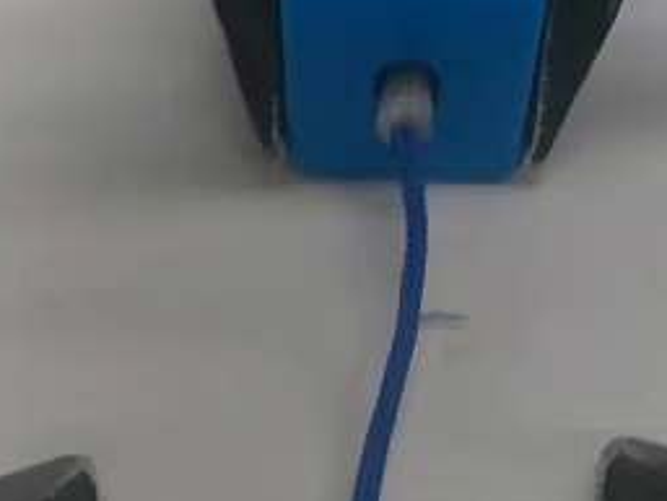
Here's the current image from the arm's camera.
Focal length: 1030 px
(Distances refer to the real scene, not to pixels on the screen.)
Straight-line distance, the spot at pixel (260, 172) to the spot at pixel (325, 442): 4.0 centimetres.
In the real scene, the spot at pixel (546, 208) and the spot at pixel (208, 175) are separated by 4.3 centimetres, point to point.
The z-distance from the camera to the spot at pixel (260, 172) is 13.2 centimetres.
